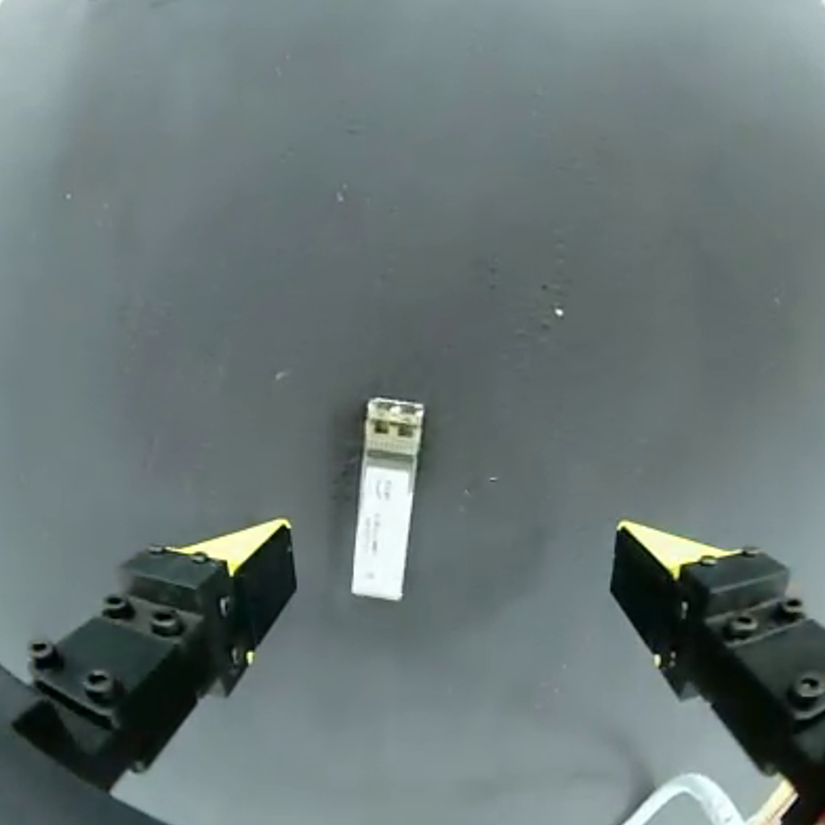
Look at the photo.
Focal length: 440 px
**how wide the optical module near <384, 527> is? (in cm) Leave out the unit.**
1.5

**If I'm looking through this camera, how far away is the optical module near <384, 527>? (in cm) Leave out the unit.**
11.4

